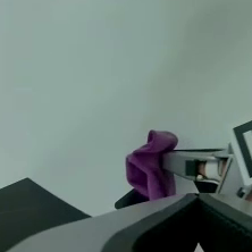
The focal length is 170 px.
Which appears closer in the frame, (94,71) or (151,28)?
(151,28)

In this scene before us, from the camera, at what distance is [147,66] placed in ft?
1.12

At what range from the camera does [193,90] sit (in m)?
0.30

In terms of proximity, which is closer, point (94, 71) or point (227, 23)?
point (227, 23)

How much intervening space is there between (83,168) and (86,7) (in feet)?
1.33

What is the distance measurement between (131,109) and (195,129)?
0.470 ft

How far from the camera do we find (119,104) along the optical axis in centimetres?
38.5

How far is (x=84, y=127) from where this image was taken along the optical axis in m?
0.44

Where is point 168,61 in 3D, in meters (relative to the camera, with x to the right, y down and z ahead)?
(0.078, -0.127, 0.318)

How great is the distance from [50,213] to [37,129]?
24.9cm

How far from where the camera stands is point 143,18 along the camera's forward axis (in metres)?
0.33

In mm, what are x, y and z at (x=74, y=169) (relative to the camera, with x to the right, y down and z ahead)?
(-142, 116, 487)

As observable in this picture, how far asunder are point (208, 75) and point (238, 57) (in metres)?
0.07

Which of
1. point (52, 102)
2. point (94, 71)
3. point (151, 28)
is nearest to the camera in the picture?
point (151, 28)

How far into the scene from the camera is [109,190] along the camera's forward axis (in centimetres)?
43.7

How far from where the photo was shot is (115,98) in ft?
1.27

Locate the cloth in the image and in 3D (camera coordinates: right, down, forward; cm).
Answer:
[152,161], at (3.6, 5.2, 24.6)

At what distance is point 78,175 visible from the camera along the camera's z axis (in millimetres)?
482
